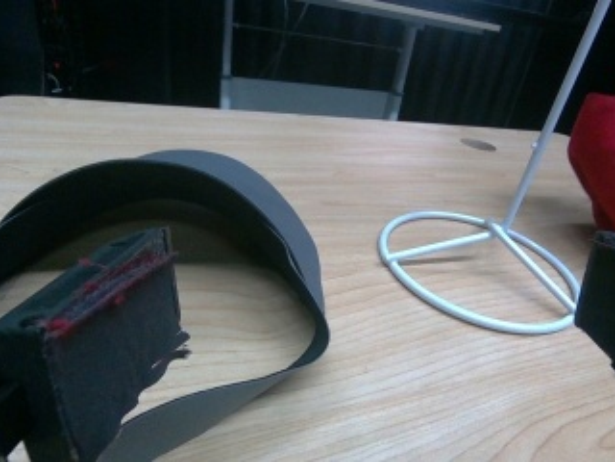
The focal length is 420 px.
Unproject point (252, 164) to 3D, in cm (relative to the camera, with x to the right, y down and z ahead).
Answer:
(-4.9, -6.0, 38.1)

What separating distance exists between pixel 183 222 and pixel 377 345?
0.15 meters

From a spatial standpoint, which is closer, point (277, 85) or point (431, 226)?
point (431, 226)

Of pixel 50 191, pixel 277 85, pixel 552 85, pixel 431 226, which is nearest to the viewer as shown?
pixel 50 191

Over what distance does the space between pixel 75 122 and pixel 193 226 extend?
22.4 centimetres

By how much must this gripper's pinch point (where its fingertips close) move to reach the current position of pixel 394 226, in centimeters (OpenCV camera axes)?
(4.8, -1.1, 19.6)

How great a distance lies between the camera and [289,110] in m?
1.84

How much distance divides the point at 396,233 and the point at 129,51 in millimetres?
1609

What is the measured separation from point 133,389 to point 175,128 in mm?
400

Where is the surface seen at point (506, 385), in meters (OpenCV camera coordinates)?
(0.095, 0.074, 0.192)

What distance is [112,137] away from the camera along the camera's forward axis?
39.2 centimetres

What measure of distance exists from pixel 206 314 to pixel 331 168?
228mm

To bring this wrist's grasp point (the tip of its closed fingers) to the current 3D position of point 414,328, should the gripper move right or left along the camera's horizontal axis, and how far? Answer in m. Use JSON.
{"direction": "right", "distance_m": 0.039}

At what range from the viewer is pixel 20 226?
7.42 inches

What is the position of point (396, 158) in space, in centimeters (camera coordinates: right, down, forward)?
(9.8, -7.9, 45.0)

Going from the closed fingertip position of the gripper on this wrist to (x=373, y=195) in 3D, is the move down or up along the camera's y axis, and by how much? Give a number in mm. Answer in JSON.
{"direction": "up", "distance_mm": 38}

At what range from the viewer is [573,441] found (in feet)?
0.56

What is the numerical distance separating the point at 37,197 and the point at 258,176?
0.15 meters

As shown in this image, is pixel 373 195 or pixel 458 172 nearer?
pixel 373 195

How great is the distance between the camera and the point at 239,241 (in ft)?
0.88

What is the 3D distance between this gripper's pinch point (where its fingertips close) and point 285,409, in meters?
0.09

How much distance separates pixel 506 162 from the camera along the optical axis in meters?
0.50

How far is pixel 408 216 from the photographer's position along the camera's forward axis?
0.32 m

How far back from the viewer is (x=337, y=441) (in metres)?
0.16

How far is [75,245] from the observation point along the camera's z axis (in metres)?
0.24

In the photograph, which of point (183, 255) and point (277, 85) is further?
point (277, 85)

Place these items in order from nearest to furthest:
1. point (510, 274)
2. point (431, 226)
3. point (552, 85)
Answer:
point (510, 274)
point (431, 226)
point (552, 85)
